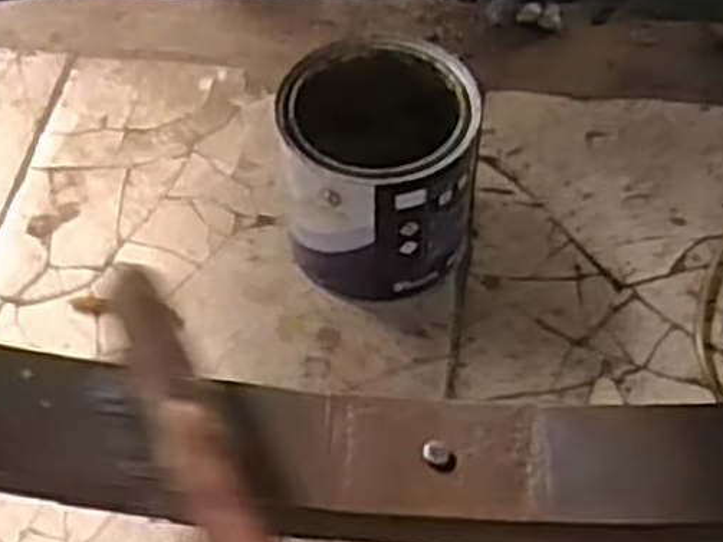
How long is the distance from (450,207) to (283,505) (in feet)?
1.146

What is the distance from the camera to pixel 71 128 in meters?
0.938

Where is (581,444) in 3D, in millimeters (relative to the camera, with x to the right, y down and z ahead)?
(105, 83, 512)

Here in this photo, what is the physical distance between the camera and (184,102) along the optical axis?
95.5cm

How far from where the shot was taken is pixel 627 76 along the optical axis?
3.117ft

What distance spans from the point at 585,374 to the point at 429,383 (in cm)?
11.8

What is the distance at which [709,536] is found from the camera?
50.9 cm

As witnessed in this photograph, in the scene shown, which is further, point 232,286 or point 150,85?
point 150,85

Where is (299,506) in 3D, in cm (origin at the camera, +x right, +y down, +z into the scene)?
(-2.8, 10.8, 48.3)

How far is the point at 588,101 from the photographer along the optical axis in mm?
934

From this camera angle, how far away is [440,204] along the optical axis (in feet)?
2.479

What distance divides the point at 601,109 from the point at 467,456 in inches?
19.69

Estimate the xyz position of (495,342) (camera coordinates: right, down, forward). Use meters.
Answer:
(0.103, 0.055, 0.818)

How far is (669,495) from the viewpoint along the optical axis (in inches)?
19.89

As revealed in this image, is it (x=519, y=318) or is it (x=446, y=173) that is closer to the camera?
(x=446, y=173)

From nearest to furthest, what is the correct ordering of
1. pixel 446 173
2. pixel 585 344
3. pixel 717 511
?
pixel 717 511, pixel 446 173, pixel 585 344

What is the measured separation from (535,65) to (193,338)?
406 millimetres

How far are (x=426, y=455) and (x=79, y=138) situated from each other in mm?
550

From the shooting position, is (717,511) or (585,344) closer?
(717,511)

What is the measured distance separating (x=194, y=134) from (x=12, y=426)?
0.498m

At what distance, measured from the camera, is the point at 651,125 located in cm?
91.5

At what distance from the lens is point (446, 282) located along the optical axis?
0.850m

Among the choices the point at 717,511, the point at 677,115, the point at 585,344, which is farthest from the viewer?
the point at 677,115
